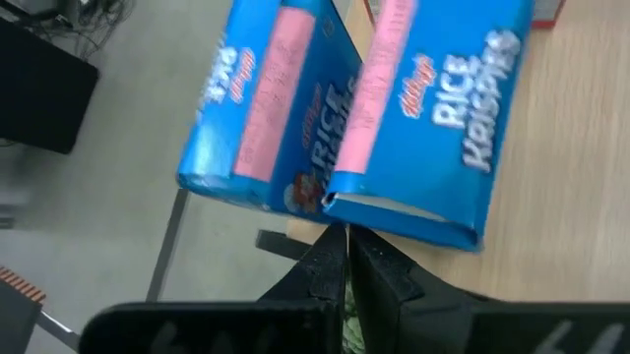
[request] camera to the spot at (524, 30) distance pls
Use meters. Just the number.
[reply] 0.07
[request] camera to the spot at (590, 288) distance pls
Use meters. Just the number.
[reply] 0.15
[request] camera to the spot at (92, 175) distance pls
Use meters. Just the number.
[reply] 1.87
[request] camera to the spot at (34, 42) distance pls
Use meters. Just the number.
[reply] 1.74
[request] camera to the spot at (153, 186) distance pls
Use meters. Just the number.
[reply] 1.65
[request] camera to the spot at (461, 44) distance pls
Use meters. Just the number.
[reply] 0.08
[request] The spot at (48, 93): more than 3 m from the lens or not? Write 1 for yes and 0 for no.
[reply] 0
